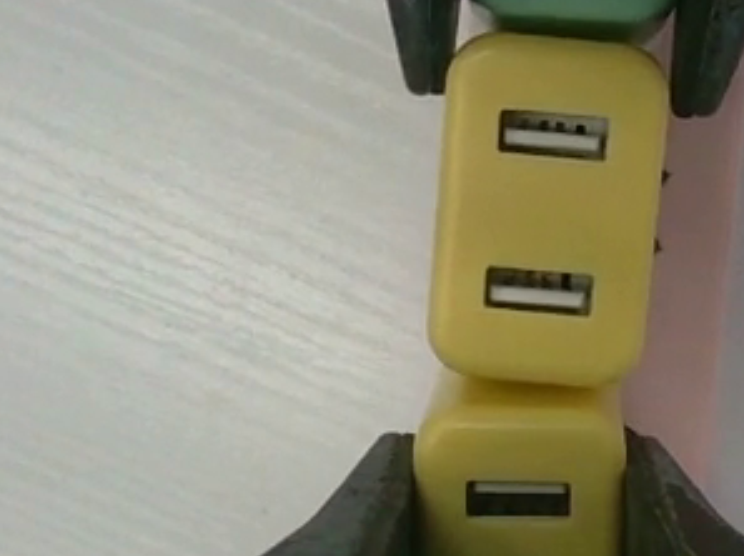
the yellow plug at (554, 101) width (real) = 2.4 cm.
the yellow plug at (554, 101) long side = 3.9 cm.
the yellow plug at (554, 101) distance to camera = 11.9 cm.
